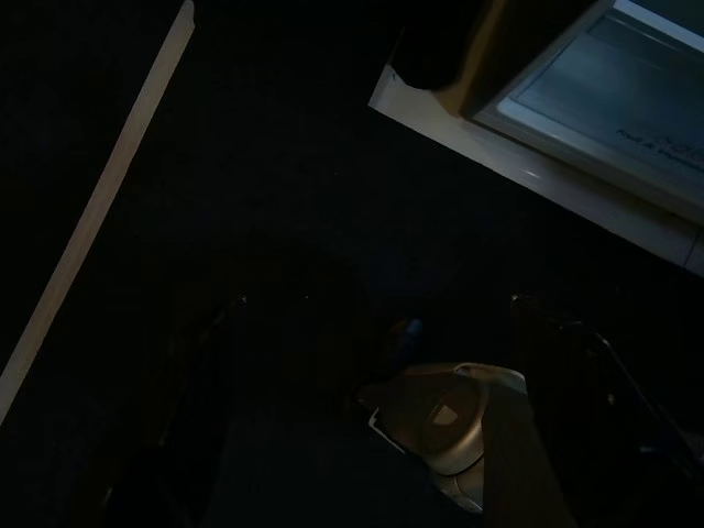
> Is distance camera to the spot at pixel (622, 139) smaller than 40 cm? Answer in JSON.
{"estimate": false}
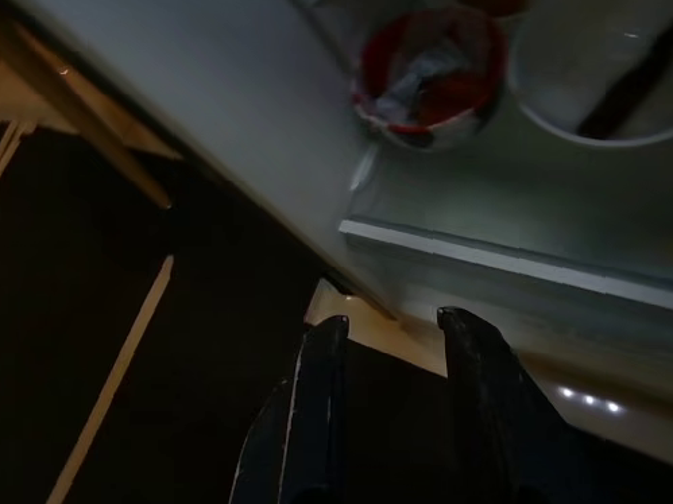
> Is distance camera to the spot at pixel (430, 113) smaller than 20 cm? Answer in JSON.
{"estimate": false}
